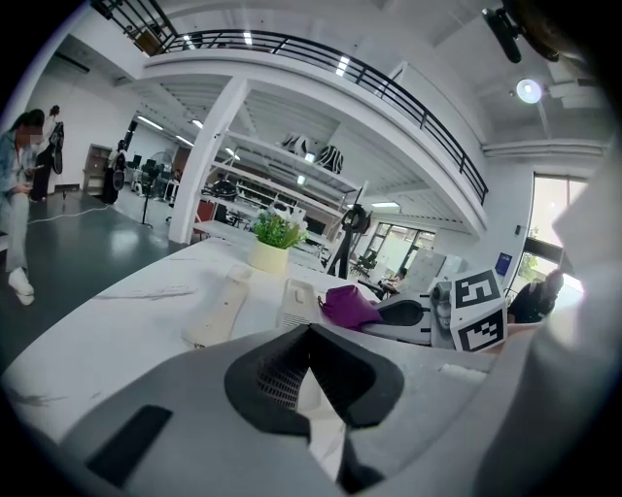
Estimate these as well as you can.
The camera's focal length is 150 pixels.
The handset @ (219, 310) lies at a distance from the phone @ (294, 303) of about 0.116 meters.
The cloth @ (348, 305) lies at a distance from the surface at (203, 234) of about 3.019 meters.
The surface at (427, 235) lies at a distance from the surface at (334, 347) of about 5.035 meters.
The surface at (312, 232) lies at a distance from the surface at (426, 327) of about 2.267 meters.
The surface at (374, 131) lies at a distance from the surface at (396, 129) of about 0.339 meters.
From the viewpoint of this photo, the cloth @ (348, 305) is 0.213 meters away.
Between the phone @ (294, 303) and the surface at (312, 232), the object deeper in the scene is the surface at (312, 232).
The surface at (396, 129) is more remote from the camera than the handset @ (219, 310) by 1.233 meters.
